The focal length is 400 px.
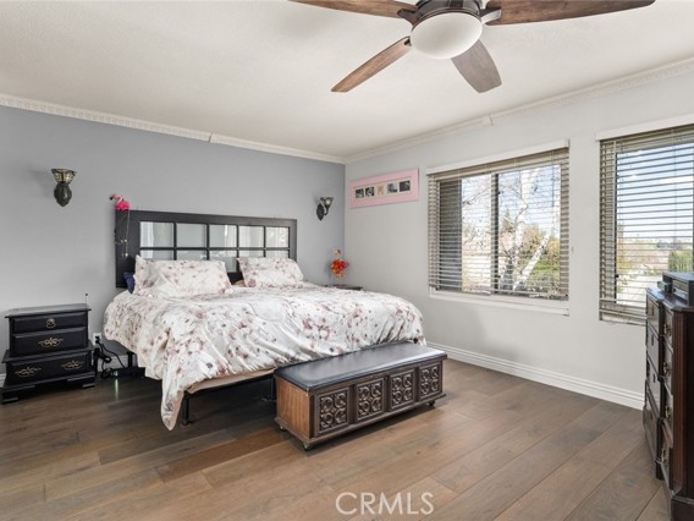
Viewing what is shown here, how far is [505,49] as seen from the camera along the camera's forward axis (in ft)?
8.66

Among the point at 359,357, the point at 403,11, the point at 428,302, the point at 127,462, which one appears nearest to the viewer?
the point at 403,11

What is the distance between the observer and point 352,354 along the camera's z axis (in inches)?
119

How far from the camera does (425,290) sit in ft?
15.3

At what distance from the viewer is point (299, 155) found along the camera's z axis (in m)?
5.30

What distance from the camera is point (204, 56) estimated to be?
2723 millimetres

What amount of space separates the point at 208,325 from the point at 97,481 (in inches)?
37.1

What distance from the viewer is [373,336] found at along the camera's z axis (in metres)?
3.24

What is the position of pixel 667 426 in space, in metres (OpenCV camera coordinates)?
(1.52, 0.78, 1.91)

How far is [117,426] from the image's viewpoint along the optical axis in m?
2.69

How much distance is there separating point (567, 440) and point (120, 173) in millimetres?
4400

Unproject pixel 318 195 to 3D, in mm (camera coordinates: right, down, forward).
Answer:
(-391, -892, 5492)

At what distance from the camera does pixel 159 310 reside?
283cm

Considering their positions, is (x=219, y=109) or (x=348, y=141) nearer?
(x=219, y=109)

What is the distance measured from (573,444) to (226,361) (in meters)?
2.20

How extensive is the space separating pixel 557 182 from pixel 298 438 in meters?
2.99

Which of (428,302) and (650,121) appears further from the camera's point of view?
(428,302)

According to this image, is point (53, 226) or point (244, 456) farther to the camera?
point (53, 226)

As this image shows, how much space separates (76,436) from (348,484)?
1791mm

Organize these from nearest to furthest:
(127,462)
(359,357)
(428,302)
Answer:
1. (127,462)
2. (359,357)
3. (428,302)

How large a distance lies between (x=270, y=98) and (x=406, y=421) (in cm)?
281

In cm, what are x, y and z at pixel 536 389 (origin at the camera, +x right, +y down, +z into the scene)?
(162, 110, 343)

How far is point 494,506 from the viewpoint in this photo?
187 centimetres
